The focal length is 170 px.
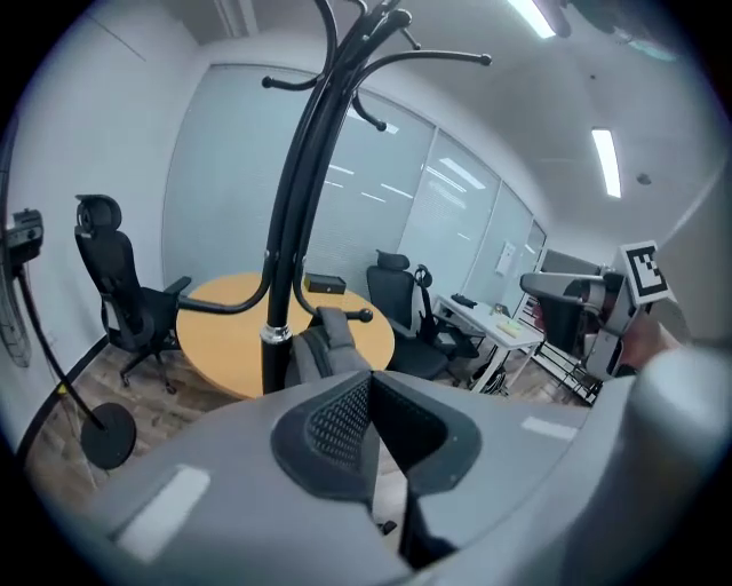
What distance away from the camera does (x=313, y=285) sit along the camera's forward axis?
97.6cm

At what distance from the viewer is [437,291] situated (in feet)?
6.108

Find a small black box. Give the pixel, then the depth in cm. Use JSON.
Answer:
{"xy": [325, 284], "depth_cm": 101.0}

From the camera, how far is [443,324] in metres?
1.317

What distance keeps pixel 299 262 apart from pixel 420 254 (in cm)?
156.2

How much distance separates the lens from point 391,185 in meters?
1.317

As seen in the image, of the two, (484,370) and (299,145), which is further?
(484,370)

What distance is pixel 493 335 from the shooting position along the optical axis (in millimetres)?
1206

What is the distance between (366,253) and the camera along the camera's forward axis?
1477mm

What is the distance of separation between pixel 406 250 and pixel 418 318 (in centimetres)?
70.2

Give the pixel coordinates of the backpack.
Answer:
(325,350)

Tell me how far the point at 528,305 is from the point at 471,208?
275.3 centimetres

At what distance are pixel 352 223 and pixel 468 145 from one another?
4.827ft

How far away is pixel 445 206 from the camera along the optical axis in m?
1.516

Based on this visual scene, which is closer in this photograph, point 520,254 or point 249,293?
point 249,293

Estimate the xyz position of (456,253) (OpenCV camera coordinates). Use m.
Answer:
(0.979, -0.386, 1.760)

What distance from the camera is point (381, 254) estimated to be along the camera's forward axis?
1.328 meters

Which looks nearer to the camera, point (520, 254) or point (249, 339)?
point (249, 339)

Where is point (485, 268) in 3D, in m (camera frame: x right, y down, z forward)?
(1.531, -0.263, 1.994)
